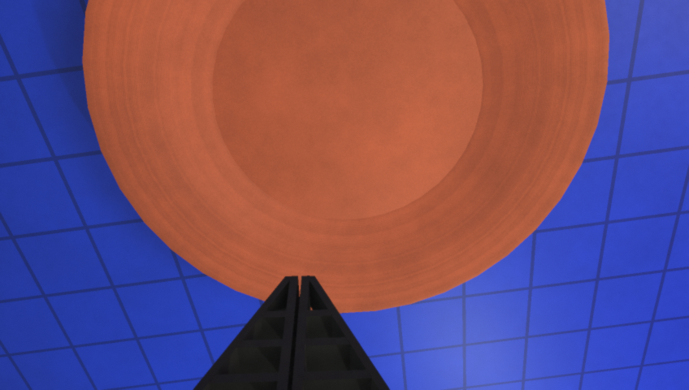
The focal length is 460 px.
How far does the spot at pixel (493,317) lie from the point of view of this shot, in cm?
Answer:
30.0 centimeters
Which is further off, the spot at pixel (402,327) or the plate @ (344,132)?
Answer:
the spot at pixel (402,327)
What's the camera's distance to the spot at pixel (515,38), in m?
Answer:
0.210 meters
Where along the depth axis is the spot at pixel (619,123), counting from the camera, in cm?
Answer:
24.1 centimeters
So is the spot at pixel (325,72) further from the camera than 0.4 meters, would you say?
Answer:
no
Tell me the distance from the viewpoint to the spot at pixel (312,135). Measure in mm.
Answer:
233 millimeters
